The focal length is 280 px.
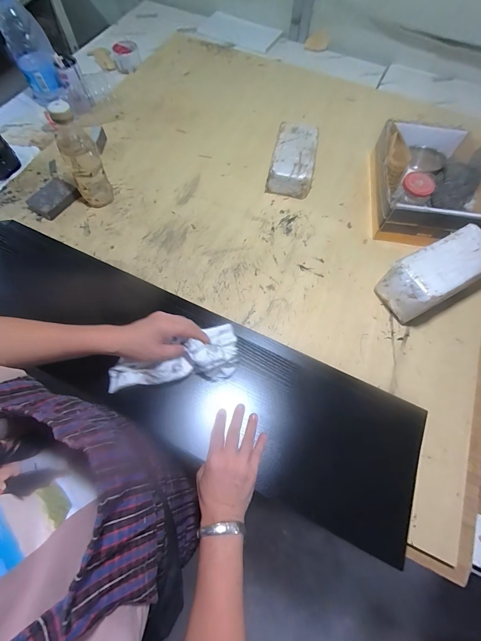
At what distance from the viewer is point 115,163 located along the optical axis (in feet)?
2.632

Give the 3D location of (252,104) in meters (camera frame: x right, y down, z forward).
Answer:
(0.039, -0.679, 0.893)

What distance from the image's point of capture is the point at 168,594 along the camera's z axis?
43.1 cm

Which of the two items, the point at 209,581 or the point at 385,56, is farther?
the point at 385,56

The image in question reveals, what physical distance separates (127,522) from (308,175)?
29.48 inches

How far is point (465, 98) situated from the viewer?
3.404 ft

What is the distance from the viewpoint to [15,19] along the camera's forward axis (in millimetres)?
868

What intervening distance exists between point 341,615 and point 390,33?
2148mm

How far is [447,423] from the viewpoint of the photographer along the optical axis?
52.1 centimetres

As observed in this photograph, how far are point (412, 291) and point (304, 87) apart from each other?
31.72 inches

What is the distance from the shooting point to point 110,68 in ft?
3.645

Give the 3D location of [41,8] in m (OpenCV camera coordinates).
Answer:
(-1.151, -1.804, 1.648)

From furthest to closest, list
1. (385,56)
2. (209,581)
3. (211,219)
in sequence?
(385,56)
(211,219)
(209,581)

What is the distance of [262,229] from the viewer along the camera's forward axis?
0.705 meters

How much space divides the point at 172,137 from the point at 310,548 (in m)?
1.607

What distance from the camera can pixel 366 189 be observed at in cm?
75.9

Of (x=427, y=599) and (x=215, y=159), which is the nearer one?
(x=215, y=159)

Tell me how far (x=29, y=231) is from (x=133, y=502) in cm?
70.3

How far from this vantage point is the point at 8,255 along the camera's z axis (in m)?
0.635

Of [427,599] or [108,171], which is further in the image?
[427,599]

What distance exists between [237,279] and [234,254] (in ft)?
0.224

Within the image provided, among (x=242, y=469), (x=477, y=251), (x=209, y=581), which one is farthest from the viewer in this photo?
(x=477, y=251)

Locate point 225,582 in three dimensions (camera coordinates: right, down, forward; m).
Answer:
(-0.018, 0.304, 0.330)
